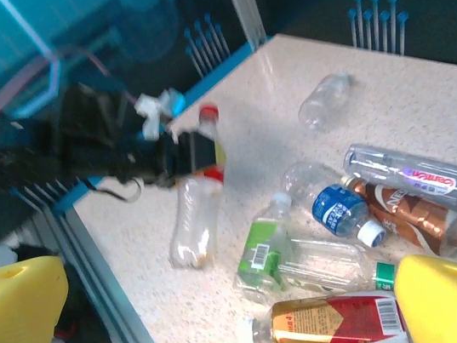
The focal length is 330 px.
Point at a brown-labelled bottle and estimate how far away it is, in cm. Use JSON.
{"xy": [436, 228], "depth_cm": 37.5}
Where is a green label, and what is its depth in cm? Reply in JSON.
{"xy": [385, 269], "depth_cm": 37.9}
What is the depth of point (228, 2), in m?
0.911
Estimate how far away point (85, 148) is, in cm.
36.4
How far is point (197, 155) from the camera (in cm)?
42.5
